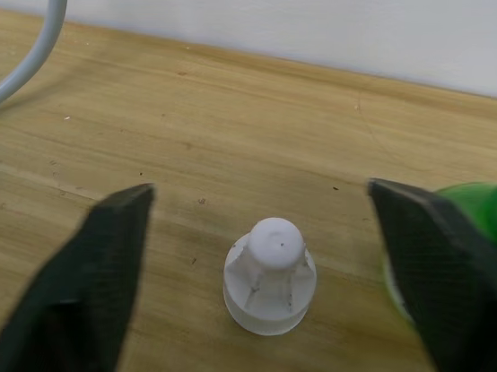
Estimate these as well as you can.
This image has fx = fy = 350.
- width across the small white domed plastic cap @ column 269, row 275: 3cm
